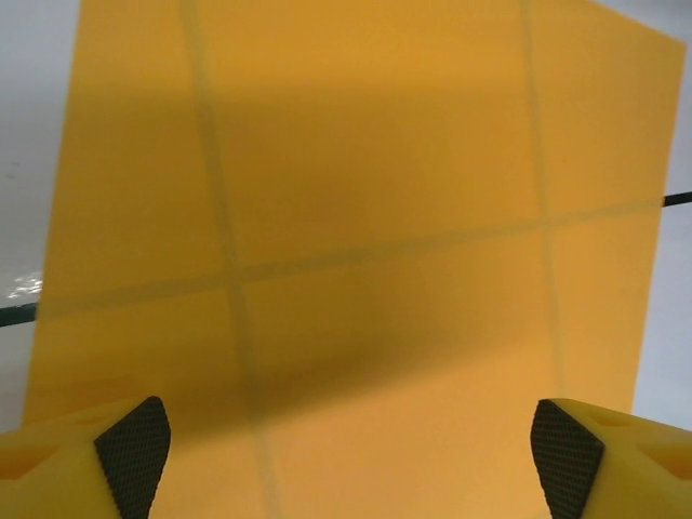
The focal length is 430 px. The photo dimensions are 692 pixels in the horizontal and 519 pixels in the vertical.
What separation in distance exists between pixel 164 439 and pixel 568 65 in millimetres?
159

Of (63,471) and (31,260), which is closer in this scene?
(63,471)

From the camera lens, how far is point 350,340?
0.119 m

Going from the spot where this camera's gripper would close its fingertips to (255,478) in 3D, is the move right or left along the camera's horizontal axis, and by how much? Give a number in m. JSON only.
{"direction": "left", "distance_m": 0.025}

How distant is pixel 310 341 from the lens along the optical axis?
0.115 meters

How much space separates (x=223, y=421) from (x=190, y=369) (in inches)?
0.64

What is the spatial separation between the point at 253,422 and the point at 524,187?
10.7cm

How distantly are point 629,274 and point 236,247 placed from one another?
0.455ft

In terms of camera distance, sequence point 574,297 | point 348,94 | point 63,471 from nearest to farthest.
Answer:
point 63,471 < point 348,94 < point 574,297

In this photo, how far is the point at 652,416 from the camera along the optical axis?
16.2cm

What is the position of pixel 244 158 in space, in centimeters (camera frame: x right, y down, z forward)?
(-2.5, -2.6, 10.6)

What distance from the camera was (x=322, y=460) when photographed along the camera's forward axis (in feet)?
0.389

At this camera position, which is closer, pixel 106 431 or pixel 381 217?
pixel 106 431

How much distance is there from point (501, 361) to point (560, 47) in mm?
103

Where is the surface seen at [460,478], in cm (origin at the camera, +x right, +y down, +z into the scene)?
(3.7, 6.8, 13.4)

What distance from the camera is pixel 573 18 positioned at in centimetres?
13.8

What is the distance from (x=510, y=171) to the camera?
13.3 cm

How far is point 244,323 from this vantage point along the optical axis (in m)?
0.109

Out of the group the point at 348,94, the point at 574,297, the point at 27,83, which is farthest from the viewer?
the point at 574,297

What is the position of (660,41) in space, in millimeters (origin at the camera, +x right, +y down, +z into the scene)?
(113, -79, 151)

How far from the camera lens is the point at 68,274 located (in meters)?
0.095

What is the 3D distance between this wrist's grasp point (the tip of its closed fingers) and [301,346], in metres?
0.027

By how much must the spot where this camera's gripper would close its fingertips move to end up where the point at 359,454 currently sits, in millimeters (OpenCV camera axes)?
(3, 21, 28)

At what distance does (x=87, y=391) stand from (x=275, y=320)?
0.151 feet

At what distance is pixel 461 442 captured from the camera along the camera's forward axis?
0.133 metres

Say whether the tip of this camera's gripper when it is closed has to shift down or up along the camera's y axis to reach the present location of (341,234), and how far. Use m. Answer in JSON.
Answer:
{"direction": "up", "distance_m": 0.042}

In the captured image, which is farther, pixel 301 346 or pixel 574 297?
pixel 574 297
